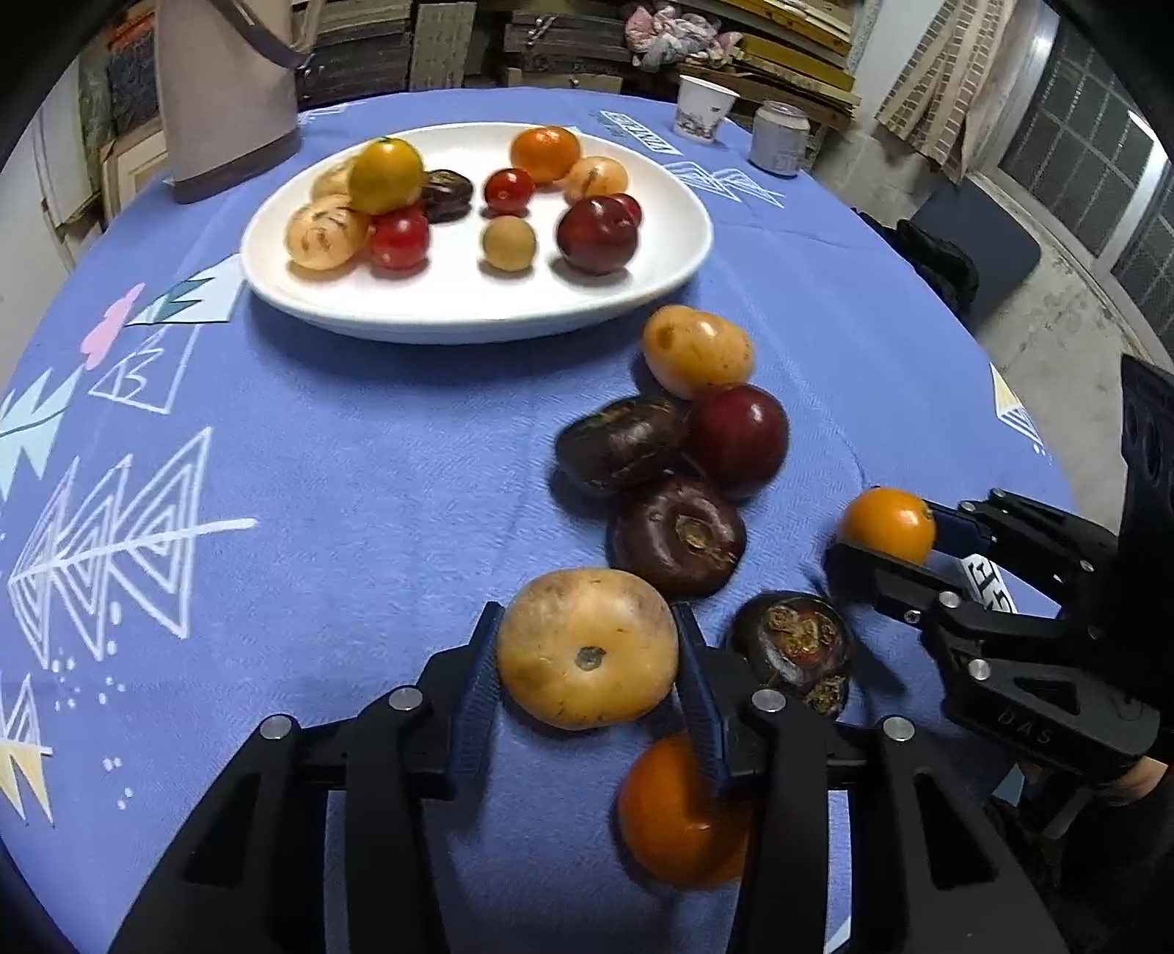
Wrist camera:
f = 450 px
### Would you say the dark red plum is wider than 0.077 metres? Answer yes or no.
No

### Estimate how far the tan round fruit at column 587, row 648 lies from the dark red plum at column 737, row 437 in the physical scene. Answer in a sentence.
The segment joining the dark red plum and the tan round fruit at column 587, row 648 has a length of 0.084 metres.

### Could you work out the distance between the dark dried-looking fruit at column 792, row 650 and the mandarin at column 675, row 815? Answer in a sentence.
Between the dark dried-looking fruit at column 792, row 650 and the mandarin, the distance is 0.061 metres.

